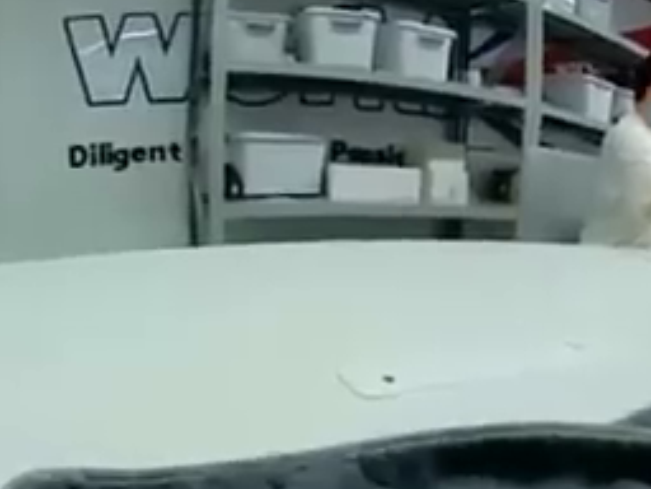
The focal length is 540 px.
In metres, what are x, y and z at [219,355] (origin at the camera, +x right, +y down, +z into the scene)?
(-0.088, 0.091, 0.438)

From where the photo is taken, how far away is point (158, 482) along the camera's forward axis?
0.727 feet

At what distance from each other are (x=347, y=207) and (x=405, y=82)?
0.602 meters

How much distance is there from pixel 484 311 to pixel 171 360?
1.177ft

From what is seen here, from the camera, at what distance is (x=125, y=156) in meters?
2.404

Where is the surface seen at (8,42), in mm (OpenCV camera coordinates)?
(-1387, -1013, 2049)

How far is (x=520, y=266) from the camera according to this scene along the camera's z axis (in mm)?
908

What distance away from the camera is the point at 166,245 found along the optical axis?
2.544 meters

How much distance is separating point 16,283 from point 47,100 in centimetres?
187.1

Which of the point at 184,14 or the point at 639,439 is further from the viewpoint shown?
the point at 184,14

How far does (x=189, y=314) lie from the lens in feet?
1.788

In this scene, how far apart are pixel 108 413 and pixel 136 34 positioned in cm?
241.1

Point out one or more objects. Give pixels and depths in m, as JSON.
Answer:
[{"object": "small flat tag", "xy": [387, 378], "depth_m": 0.406}, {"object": "white table", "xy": [179, 334], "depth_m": 0.483}, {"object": "person", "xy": [649, 169], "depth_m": 1.330}]

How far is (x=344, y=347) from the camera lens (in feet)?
1.545

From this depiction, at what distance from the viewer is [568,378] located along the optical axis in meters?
0.424

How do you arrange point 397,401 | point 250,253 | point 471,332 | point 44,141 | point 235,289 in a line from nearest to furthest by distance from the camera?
point 397,401 < point 471,332 < point 235,289 < point 250,253 < point 44,141

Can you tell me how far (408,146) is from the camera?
2.969m

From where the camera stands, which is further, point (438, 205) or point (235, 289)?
point (438, 205)
